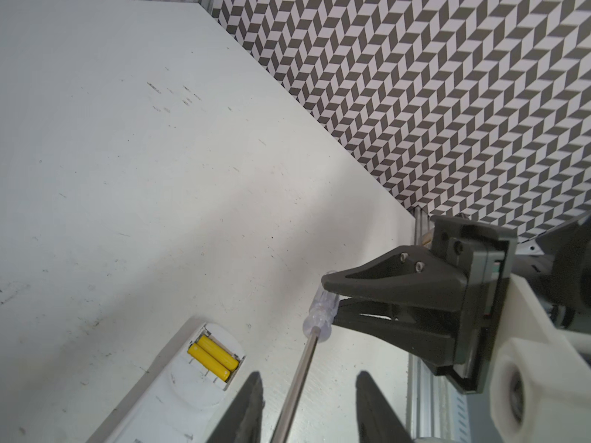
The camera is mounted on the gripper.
The distance from the camera to pixel (463,322) comes out to 13cm.
From pixel (205,416) to the white table at (77,153) it is 27cm.
In camera coordinates, the white table at (77,153) has a depth of 28cm.
